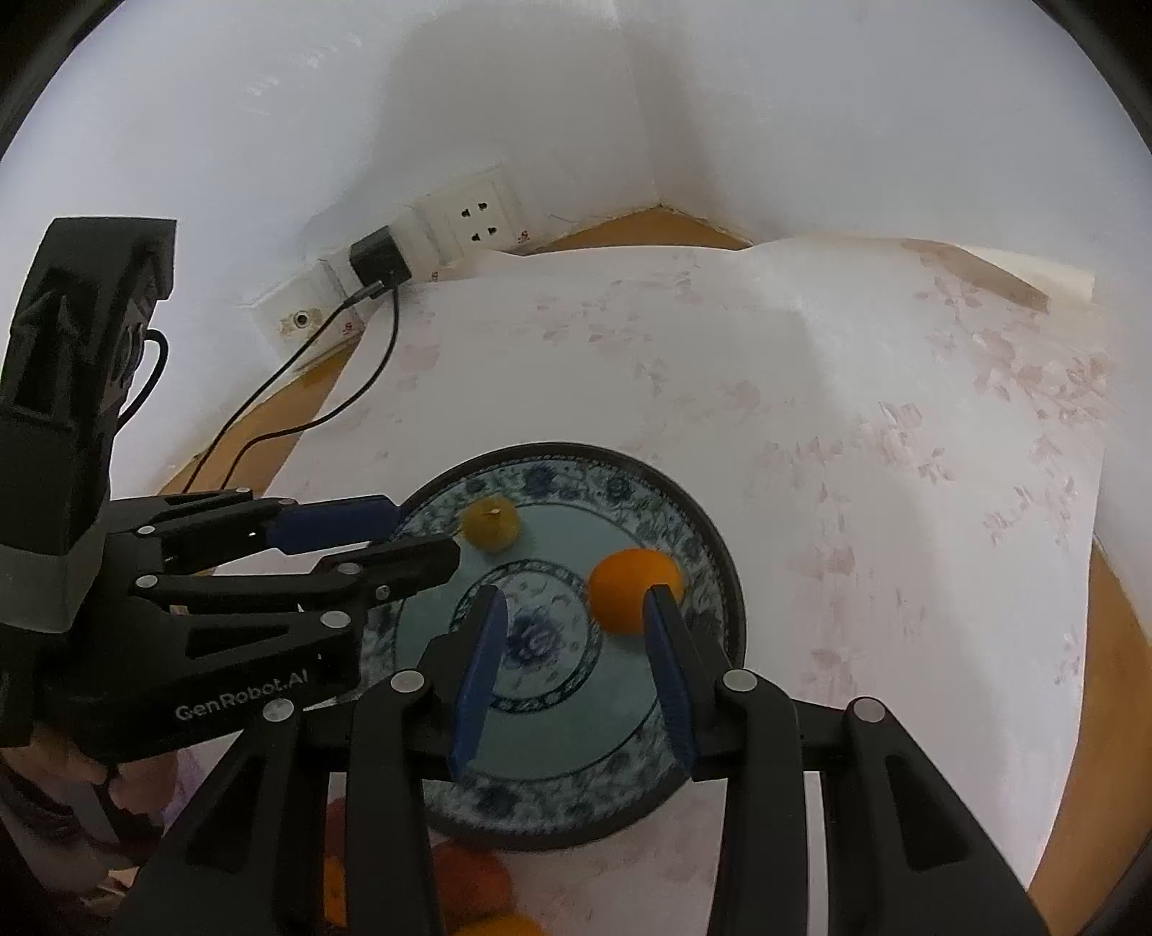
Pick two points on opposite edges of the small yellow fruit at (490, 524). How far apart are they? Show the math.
Actual size ≈ 2.5 cm
Opposite edges: (475, 499), (505, 549)
Size in pixels = sqrt((505 - 475)^2 + (549 - 499)^2) = 58 px
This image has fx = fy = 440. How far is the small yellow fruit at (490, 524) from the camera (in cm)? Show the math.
Depth = focal length * actual size / size in pixels = 440 * 2.5 / 58 = 19.0 cm
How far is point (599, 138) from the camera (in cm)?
33.2
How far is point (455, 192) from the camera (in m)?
0.32
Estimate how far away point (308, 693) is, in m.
0.07
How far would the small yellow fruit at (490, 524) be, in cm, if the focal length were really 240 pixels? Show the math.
Depth = focal length * actual size / size in pixels = 240 * 2.5 / 58 = 10.3 cm
